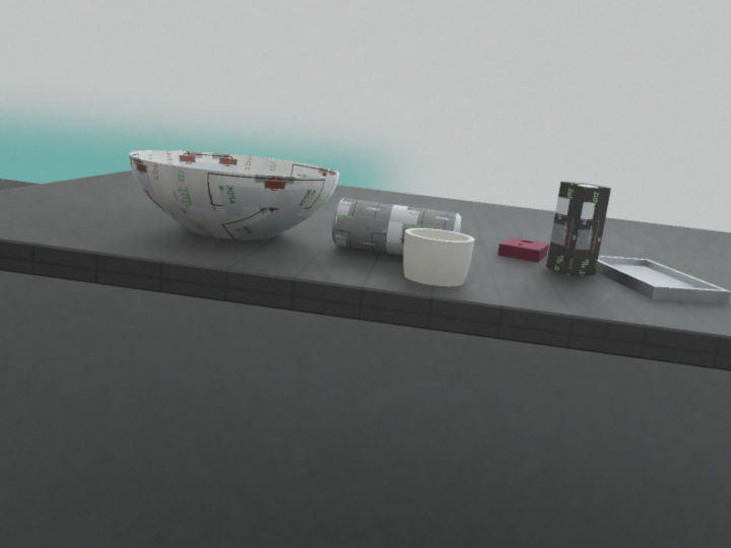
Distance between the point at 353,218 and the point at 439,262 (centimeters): 14.4
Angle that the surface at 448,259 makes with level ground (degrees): 86
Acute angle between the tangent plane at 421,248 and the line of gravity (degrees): 2
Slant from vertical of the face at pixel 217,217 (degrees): 47
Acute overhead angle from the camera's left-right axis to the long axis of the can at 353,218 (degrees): 11
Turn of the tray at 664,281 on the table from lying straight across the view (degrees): 80
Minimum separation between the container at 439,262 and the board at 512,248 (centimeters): 15.4
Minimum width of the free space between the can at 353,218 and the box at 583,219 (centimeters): 10.4
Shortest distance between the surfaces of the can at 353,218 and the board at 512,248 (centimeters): 7.5
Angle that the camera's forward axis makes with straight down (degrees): 77
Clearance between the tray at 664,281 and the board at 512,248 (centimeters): 4.4
